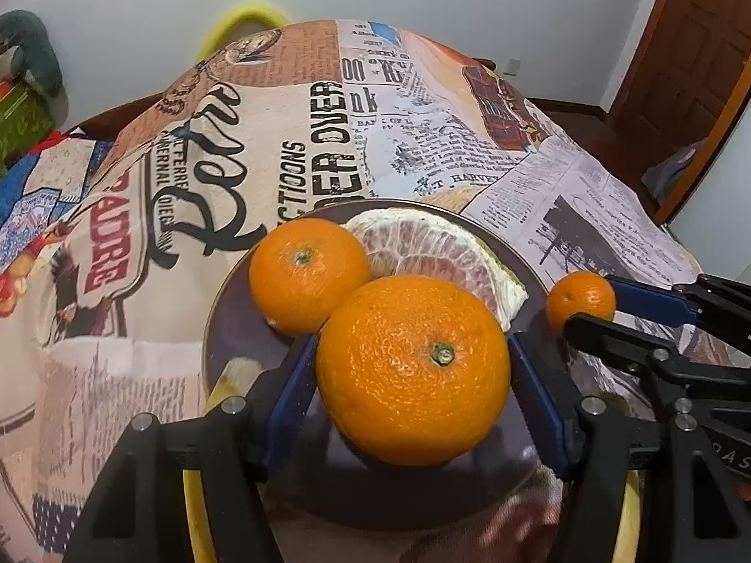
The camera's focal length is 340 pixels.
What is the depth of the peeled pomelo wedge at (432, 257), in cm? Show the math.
Real span ≈ 11.6 cm
Endpoints: (347, 222), (527, 296)
Apparent span = √((527 − 347)² + (296 − 222)²) = 195 px
Distance from the camera = focal length × real span ÷ apparent span = 340 × 11.6 ÷ 195 = 20.2 cm
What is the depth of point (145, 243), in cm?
19.0
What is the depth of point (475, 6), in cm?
120.8
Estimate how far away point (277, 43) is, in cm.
39.8
